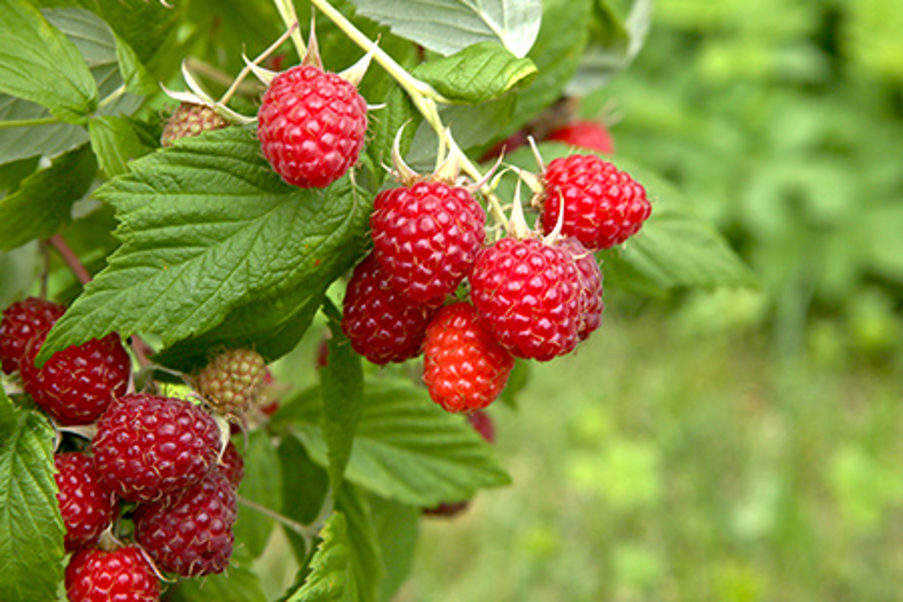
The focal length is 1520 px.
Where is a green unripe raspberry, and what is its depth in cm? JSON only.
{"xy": [231, 380], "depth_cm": 27.8}
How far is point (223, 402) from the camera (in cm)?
27.9
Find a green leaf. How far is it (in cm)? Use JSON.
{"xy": [211, 241], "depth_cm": 27.0}
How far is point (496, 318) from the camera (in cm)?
26.3
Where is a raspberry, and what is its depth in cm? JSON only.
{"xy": [153, 446], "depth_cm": 26.2}
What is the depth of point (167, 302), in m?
0.263
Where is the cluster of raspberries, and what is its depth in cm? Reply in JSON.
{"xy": [488, 279], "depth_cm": 26.2}
